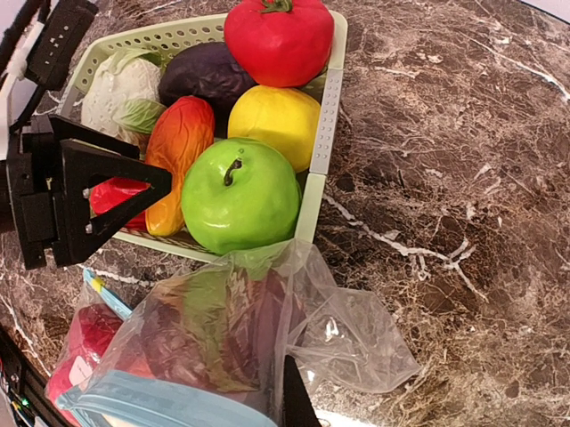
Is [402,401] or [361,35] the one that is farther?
[361,35]

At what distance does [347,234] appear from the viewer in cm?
24.9

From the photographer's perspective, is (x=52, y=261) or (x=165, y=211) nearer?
(x=165, y=211)

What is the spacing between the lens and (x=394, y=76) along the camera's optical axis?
269mm

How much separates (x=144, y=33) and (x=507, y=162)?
0.38m

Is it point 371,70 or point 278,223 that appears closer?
point 278,223

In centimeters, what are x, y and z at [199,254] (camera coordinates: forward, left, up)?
(18.6, 4.9, -2.5)

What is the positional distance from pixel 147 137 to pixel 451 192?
10.86 inches

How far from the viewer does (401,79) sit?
0.873ft

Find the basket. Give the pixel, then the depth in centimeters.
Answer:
(330, 80), 18.9 centimeters

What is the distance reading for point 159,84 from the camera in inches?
9.98

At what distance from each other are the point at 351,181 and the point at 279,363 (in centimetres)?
19.9

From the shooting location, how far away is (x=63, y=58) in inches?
4.55

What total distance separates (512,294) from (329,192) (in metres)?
0.19

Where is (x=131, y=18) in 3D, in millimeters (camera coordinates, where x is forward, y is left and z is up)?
(400, 244, 330)

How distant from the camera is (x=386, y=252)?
0.782 feet

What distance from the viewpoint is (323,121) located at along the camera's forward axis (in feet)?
0.61

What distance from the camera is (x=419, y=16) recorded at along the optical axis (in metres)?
0.28
